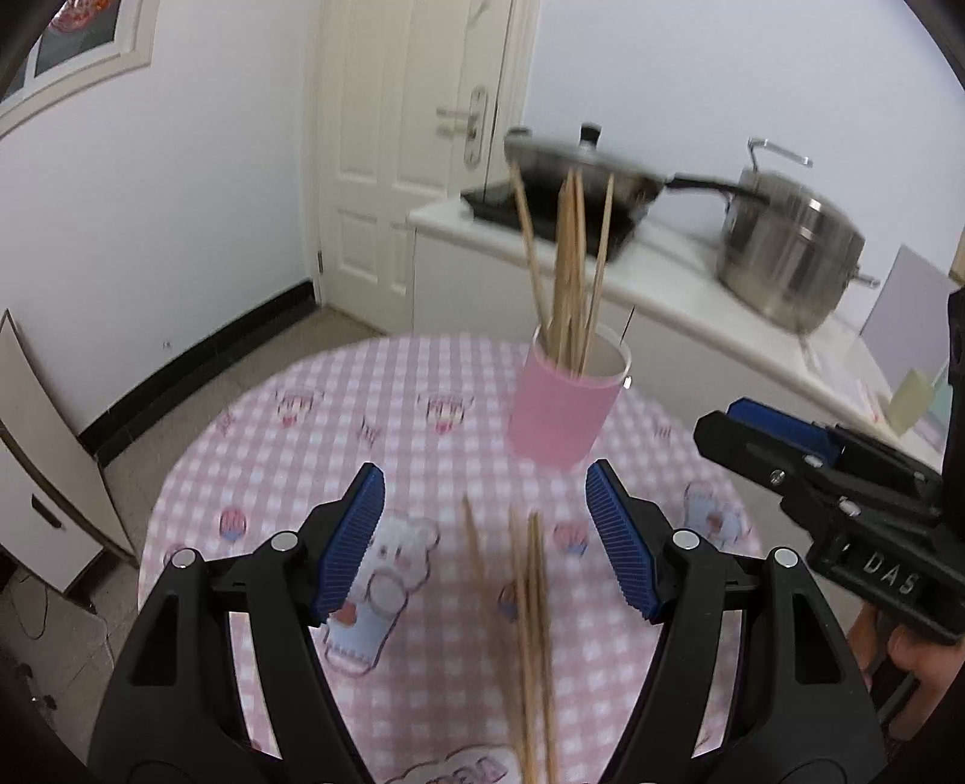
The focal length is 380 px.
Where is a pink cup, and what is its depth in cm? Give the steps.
Location: (558, 417)
Endpoints: (519, 374), (609, 410)
Apparent size = √((609 − 519)² + (410 − 374)²) = 97 px
True size ≈ 7.7 cm
Distance from the camera = focal length × true size ÷ apparent size = 380 × 7.7 ÷ 97 = 30.2 cm
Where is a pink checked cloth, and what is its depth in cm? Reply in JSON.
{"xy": [417, 406], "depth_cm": 35.8}
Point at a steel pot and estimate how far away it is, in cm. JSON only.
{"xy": [789, 254], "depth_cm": 41.5}
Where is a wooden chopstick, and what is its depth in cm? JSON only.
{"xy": [591, 330], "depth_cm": 30.1}
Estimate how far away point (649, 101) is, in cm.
64.0
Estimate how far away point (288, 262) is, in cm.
149.2
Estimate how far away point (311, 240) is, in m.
1.49
